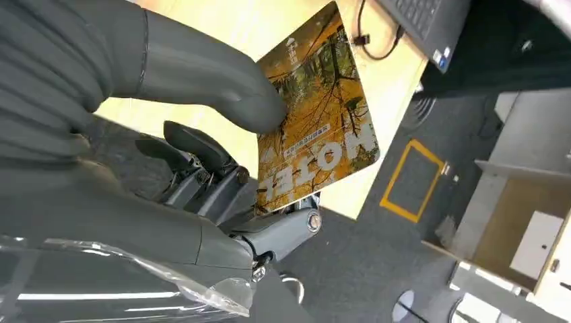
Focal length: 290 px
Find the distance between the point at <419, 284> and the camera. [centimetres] The camera is 258.6 centimetres from the point at <419, 284>.
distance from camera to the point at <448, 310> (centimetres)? Roughly 319.5 centimetres from the viewpoint.
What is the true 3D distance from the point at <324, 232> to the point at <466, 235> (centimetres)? roughly 171.5 centimetres
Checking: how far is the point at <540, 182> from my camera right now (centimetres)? I'd say 231.7 centimetres.
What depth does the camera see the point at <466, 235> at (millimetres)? Maybe 2615 millimetres.
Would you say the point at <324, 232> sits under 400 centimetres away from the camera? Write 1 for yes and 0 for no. 1
